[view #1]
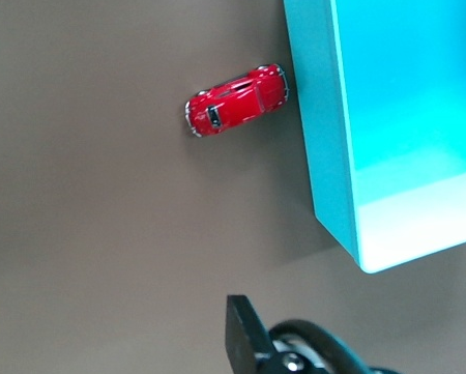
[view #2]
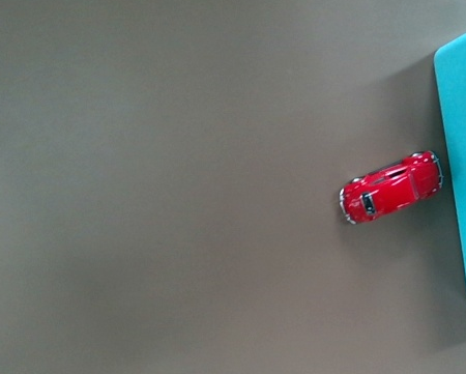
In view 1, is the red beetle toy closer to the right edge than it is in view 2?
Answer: no
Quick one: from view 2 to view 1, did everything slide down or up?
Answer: up
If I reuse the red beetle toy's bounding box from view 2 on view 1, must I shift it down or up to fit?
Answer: up
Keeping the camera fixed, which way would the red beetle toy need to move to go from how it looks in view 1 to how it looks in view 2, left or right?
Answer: right
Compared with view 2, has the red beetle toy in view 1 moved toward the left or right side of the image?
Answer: left
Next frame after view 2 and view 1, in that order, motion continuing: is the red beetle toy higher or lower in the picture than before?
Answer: higher
